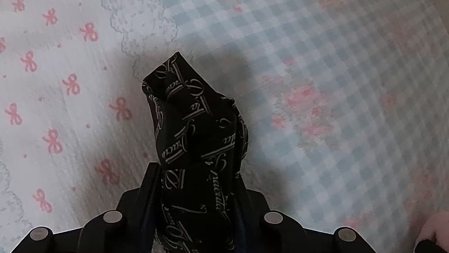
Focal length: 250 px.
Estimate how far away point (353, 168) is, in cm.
13.2
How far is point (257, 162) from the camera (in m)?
0.13
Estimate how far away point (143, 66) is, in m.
0.13
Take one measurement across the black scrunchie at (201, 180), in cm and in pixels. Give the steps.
Physical size ~ 3.2 cm
Opposite edges: (159, 191), (242, 182)
Apparent size = sqrt((242 - 159)**2 + (191 - 182)**2) = 83 px
